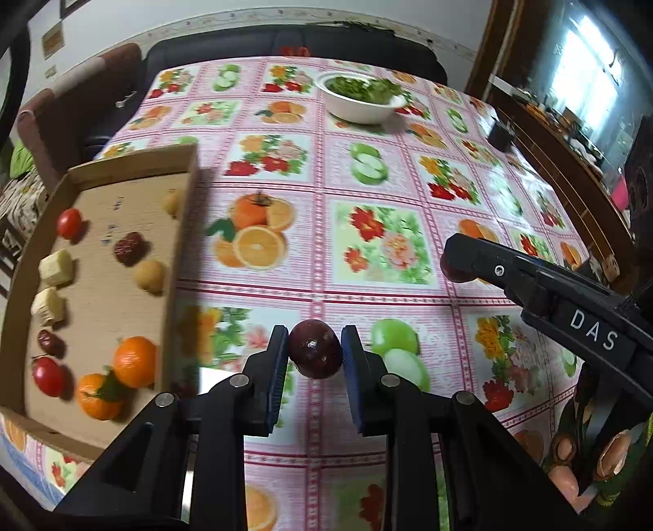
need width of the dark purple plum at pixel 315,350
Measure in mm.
Maybe 24 millimetres.
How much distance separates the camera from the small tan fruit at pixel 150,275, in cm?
It's 16.0 centimetres away.
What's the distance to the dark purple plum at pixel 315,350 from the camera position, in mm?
The camera is 108 millimetres from the dark purple plum at pixel 315,350.
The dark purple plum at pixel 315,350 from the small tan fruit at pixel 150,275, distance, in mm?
About 137 millimetres.
